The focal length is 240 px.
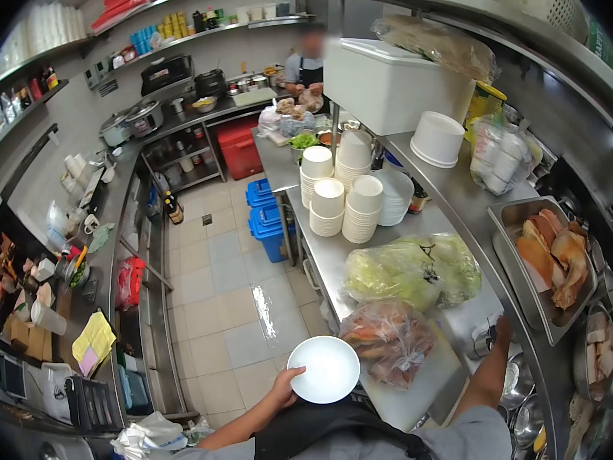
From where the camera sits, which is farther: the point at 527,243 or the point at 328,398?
the point at 328,398

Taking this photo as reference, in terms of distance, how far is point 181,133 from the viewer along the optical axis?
1976mm

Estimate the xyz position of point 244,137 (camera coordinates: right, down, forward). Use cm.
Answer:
(-57.4, -86.3, 203.0)

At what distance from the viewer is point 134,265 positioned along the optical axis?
1.20 metres

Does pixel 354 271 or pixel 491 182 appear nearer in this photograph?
pixel 491 182

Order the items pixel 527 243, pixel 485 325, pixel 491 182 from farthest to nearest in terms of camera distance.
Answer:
pixel 485 325, pixel 491 182, pixel 527 243

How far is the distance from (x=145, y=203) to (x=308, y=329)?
174.5cm

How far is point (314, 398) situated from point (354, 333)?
23.2 centimetres

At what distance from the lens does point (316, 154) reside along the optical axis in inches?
33.56

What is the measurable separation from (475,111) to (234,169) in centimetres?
216.0

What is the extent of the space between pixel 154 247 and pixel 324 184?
166.2 centimetres

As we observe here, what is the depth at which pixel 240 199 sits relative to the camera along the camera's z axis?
2236mm

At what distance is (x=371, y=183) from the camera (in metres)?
0.78

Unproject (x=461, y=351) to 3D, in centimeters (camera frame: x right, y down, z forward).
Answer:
(55.6, 42.9, 62.7)

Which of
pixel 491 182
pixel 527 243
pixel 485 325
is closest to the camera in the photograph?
pixel 527 243

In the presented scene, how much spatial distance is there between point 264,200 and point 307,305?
0.80 m

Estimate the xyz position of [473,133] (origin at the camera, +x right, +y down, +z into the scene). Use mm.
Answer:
(377, -223, 401)

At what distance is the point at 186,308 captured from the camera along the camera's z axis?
1617 millimetres

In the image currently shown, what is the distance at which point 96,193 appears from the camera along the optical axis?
1201 millimetres

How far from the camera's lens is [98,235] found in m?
1.00

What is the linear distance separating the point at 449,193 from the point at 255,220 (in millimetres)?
1245

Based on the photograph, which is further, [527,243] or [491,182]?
[491,182]

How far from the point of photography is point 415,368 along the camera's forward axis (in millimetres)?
566
